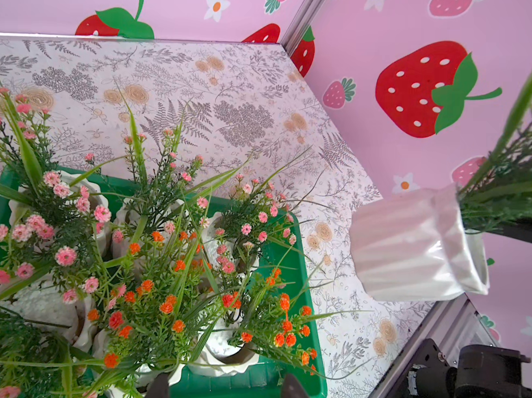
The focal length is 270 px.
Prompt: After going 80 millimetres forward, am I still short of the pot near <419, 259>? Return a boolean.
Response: True

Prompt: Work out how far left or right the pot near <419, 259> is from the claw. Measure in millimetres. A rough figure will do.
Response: 142 right

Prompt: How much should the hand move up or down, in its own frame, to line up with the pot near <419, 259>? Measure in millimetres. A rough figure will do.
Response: 22 down

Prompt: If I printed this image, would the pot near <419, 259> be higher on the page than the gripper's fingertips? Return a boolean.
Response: True

